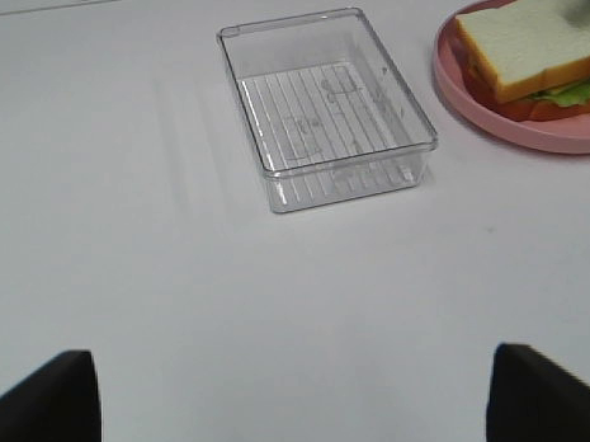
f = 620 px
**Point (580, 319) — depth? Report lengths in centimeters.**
41.4

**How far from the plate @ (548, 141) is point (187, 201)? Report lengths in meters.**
0.288

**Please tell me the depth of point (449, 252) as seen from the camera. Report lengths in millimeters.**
450

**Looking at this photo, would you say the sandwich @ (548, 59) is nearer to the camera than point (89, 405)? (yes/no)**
no

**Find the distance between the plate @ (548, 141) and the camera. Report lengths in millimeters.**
500

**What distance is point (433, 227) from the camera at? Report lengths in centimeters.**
46.6

